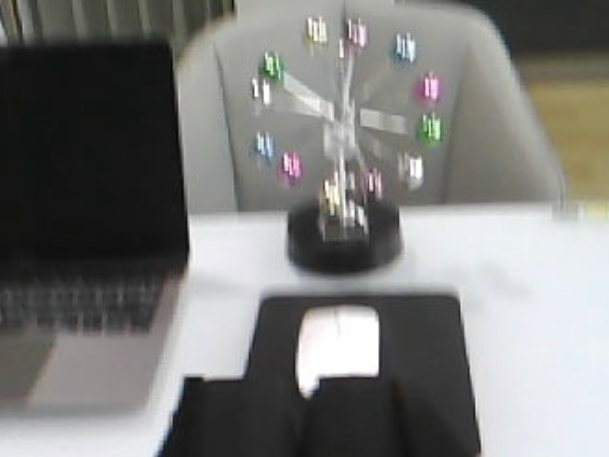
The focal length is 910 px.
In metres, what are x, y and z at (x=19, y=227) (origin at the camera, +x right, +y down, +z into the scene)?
(-0.257, -0.001, 0.821)

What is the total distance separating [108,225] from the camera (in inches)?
32.15

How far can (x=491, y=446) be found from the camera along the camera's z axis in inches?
23.75

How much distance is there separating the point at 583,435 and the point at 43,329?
0.414m

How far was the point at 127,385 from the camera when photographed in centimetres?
66.3

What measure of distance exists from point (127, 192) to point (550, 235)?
15.16 inches

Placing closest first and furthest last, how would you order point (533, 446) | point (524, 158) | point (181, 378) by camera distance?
point (533, 446) → point (181, 378) → point (524, 158)

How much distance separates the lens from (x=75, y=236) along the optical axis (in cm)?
82.2

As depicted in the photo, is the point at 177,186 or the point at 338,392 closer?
the point at 338,392

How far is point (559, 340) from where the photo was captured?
27.56 inches

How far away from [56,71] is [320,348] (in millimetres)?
329

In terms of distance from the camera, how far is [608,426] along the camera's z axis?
0.616m

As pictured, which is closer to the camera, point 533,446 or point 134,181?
point 533,446

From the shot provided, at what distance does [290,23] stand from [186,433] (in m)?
0.996

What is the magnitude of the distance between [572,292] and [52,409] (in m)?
0.419

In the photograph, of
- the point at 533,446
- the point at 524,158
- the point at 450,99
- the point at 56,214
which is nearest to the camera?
the point at 533,446

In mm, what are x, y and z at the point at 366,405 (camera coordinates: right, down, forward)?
(7, 21, 107)

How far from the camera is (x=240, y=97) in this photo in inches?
41.17

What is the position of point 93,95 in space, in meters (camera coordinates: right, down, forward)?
(-0.180, -0.113, 0.774)

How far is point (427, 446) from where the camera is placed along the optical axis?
9.7 cm

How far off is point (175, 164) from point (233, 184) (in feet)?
0.900

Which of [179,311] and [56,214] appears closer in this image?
[179,311]

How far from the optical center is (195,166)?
1.008 meters
